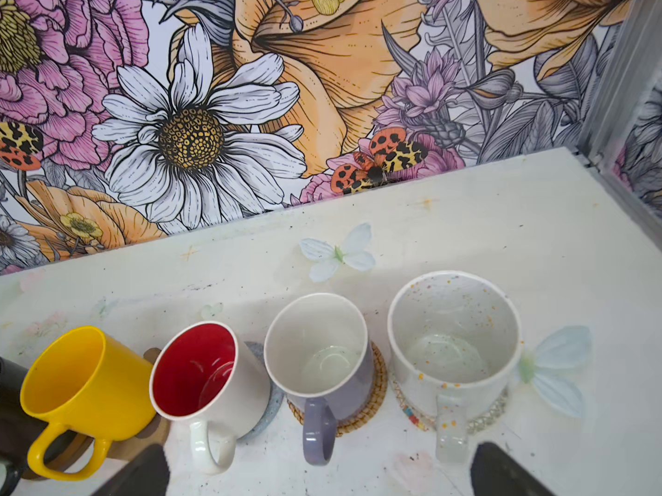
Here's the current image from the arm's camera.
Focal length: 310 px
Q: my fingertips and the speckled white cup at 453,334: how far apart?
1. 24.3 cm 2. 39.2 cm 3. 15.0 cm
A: 1
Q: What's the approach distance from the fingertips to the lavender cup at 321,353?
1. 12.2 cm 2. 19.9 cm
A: 2
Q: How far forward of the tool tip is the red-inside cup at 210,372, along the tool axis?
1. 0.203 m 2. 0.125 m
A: 1
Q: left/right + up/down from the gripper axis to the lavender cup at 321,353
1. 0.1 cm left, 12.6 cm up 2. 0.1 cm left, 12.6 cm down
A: 2
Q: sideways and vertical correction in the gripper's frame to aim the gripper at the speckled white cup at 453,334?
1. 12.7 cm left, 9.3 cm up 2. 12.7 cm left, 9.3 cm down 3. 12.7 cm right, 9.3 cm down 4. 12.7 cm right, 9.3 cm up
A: 3
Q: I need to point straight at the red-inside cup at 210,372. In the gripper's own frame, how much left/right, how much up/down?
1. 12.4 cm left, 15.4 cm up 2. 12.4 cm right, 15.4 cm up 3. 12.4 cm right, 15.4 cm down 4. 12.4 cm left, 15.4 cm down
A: 4
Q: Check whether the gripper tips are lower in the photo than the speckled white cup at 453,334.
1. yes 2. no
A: 1
